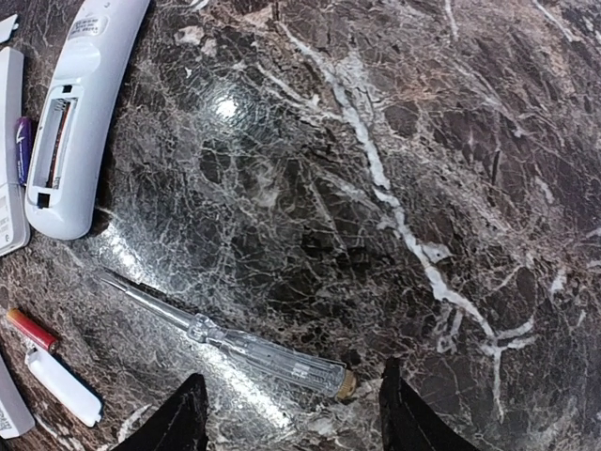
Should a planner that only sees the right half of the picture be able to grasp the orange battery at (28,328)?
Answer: no
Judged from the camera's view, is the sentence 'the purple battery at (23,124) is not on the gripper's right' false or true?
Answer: true
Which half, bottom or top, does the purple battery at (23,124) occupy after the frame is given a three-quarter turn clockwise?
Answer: bottom
